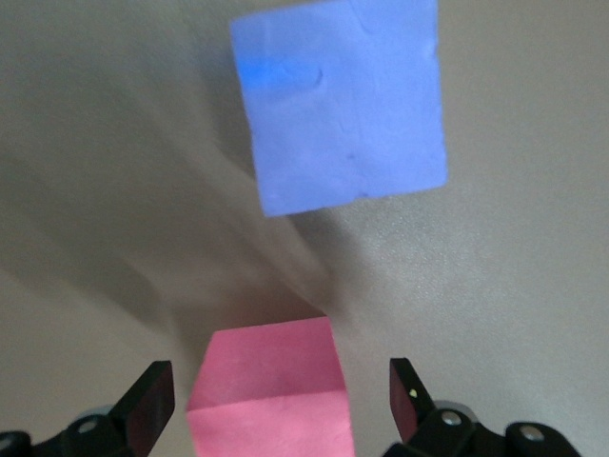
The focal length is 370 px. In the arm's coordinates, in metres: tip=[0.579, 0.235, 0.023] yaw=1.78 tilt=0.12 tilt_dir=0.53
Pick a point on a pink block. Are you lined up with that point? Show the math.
Pink block: pixel (272, 389)
Where the gripper would land: (282, 364)
Error right in the image ≈ -0.003 m
Error up in the image ≈ 0.006 m (measured parallel to the ground, though from here the point appears below the landing spot)
Image right, in the arm's axes = (cos(yaw), sin(yaw)) = (cos(1.78), sin(1.78)) = (-0.208, 0.978)
Image up, in the arm's axes = (-sin(yaw), cos(yaw)) = (-0.978, -0.208)
Move = error right * image right + error up * image up = -0.003 * (-0.208, 0.978) + 0.006 * (-0.978, -0.208) = (-0.005, -0.004) m
Target = tip + move = (0.579, 0.235) + (-0.005, -0.004) = (0.574, 0.231) m
Length of the move = sqrt((-0.005)^2 + (-0.004)^2) = 0.006 m
Lined up (within 0.02 m)? 0.006 < 0.02, so yes
